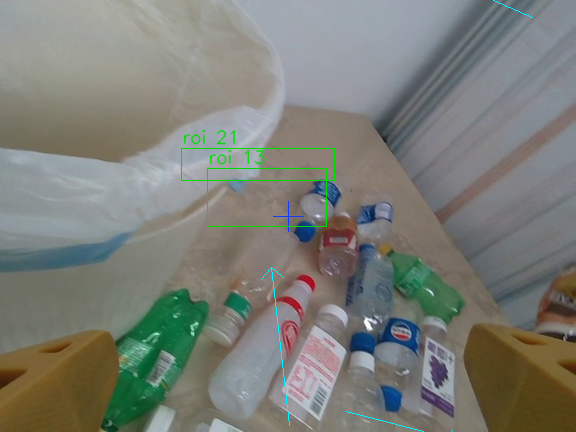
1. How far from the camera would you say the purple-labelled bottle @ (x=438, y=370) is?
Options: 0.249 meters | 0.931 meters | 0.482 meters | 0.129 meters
0.482 meters
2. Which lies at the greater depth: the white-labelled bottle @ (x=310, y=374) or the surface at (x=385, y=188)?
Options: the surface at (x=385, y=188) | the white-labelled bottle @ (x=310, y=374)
the surface at (x=385, y=188)
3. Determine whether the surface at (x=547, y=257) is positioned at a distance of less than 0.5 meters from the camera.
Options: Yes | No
No
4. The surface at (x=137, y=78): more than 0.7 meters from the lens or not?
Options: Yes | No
No
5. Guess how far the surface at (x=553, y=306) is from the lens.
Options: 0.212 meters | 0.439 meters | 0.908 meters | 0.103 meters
0.439 meters
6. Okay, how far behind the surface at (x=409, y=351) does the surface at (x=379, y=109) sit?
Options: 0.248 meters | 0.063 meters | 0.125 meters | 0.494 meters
0.494 meters
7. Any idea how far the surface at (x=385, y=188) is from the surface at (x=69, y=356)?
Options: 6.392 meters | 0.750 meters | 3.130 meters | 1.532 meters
0.750 meters
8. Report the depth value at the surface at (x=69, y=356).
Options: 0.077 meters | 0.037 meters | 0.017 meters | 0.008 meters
0.077 meters
